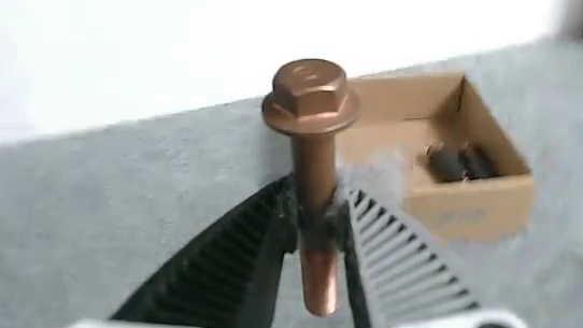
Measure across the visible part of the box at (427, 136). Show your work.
Real size ≈ 17.8 cm
Edges: (357, 78), (527, 220)
Apparent size = sqrt((527 - 357)^2 + (220 - 78)^2) = 222 px
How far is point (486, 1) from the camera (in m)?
0.552
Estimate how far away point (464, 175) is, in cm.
38.2
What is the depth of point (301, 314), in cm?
29.7
